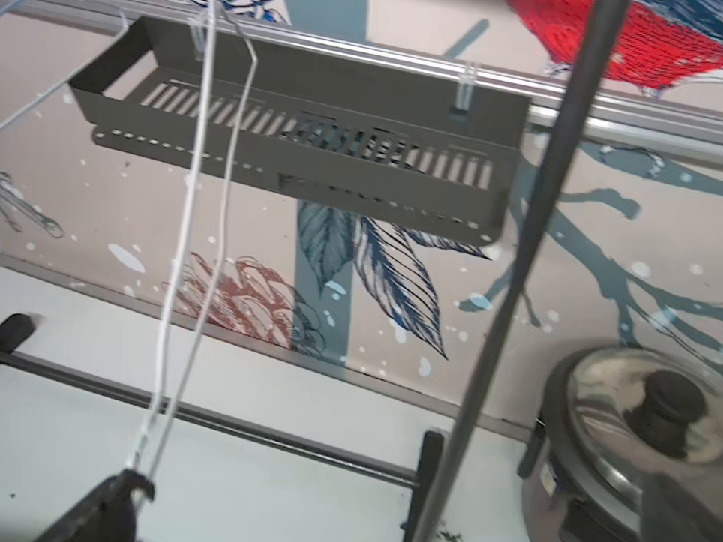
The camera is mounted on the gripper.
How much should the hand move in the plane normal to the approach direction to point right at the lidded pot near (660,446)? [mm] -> The alignment correction needed for the lidded pot near (660,446) in the gripper frame is 233 millimeters to the right and 276 millimeters down.
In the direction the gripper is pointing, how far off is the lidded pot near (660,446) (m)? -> 0.245 meters ahead.
